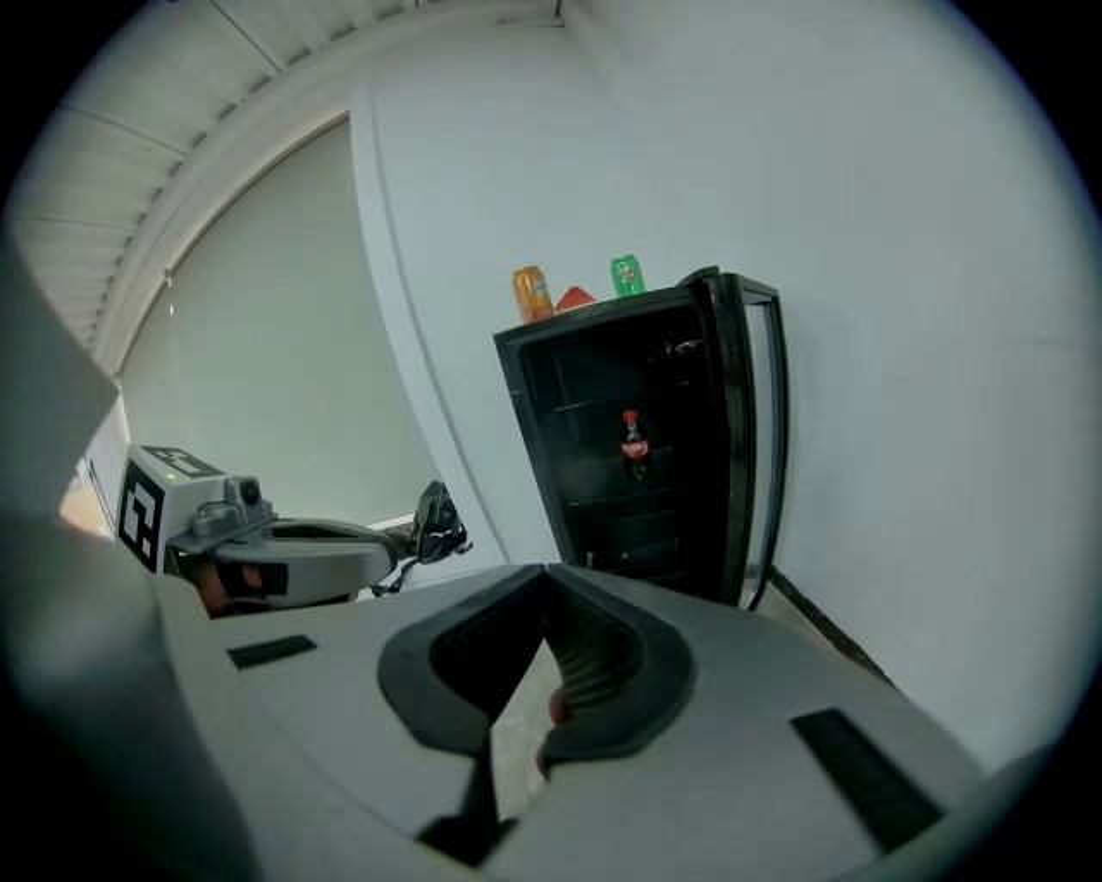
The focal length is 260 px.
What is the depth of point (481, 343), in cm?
74.2
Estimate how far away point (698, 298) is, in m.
0.37
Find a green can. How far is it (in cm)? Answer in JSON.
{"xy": [625, 267], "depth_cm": 50.3}
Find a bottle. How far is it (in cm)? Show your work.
Pixel: (632, 440)
Endpoints: (636, 412), (636, 479)
Span in the image = 479 - 412 = 67 px
Physical span ~ 15.3 cm
Depth = focal length * physical span / span in the image = 260 * 15.3 / 67 = 59.4 cm
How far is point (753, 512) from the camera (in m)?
0.41
